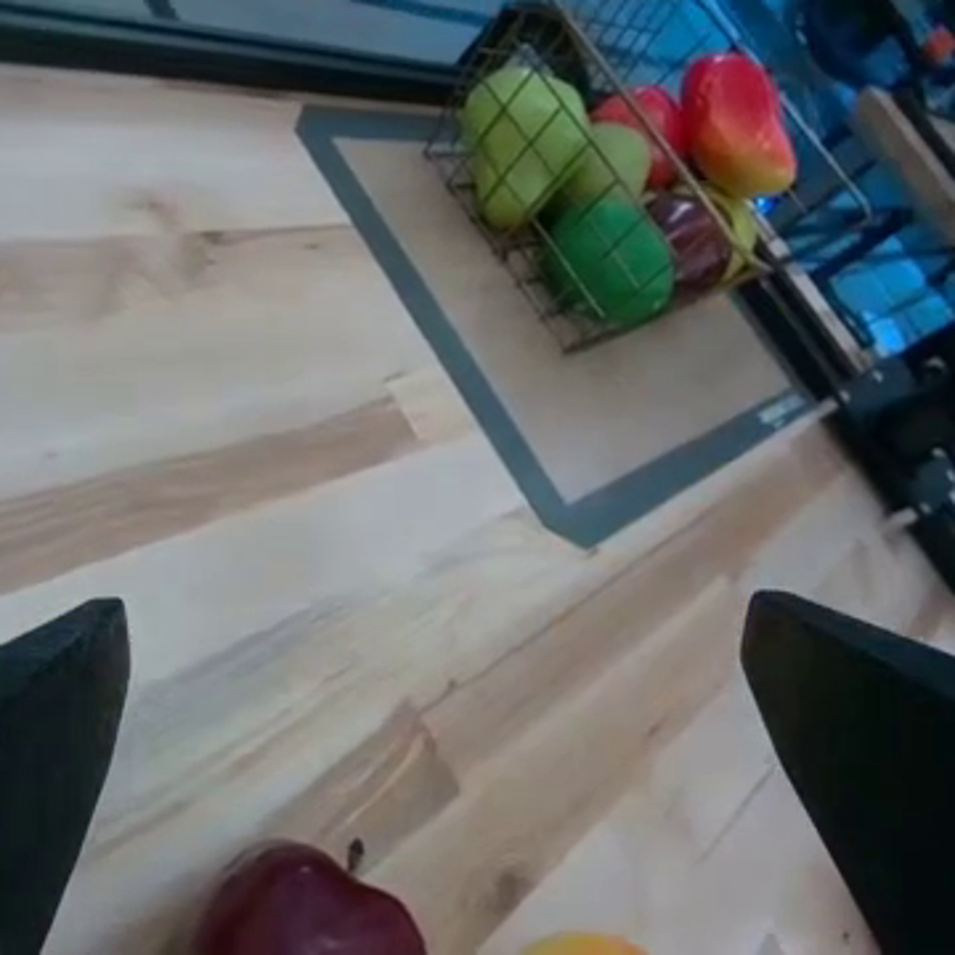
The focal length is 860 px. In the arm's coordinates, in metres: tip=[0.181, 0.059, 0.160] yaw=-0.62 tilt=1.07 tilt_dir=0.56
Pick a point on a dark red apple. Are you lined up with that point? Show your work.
Dark red apple: at (309, 900)
Where the gripper would land if lowered straight down: (18, 864)
Error right in the image ≈ 0.058 m
Error up in the image ≈ -0.012 m
Image right, in the arm's axes = (cos(yaw), sin(yaw)) = (cos(-0.62), sin(-0.62)) = (0.814, -0.581)
Image up, in the arm's axes = (-sin(yaw), cos(yaw)) = (0.581, 0.814)
Move = error right × image right + error up × image up = 0.058 × (0.814, -0.581) + (-0.012) × (0.581, 0.814) = (0.040, -0.043) m
Target = tip + move = (0.181, 0.059) + (0.040, -0.043) = (0.221, 0.016) m
Length of the move = √(0.040² + (-0.043)²) = 0.059 m
Lined up (within 0.02 m)? 0.059 ≥ 0.02, so no
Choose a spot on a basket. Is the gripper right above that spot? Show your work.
Basket: at (616, 184)
Where the gripper would land if lowered straight down: (18, 864)
Error right in the image ≈ 0.219 m
Error up in the image ≈ 0.353 m
Image right, in the arm's axes = (cos(yaw), sin(yaw)) = (cos(-0.62), sin(-0.62)) = (0.814, -0.581)
Image up, in the arm's axes = (-sin(yaw), cos(yaw)) = (0.581, 0.814)
Move = error right × image right + error up × image up = 0.219 × (0.814, -0.581) + 0.353 × (0.581, 0.814) = (0.383, 0.160) m
Target = tip + move = (0.181, 0.059) + (0.383, 0.160) = (0.564, 0.219) m
Length of the move = √(0.383² + 0.160²) = 0.415 m
Lined up (within 0.02 m)? 0.415 ≥ 0.02, so no
